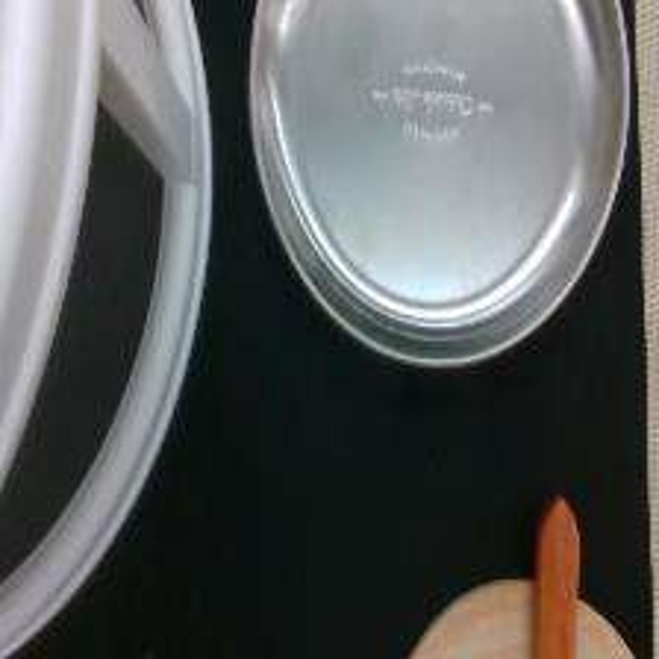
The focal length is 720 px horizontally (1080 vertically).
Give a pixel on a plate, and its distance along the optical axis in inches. (442,163), 13.1 inches
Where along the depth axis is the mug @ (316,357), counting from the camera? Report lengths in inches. I don't see the mug anywhere in the frame.
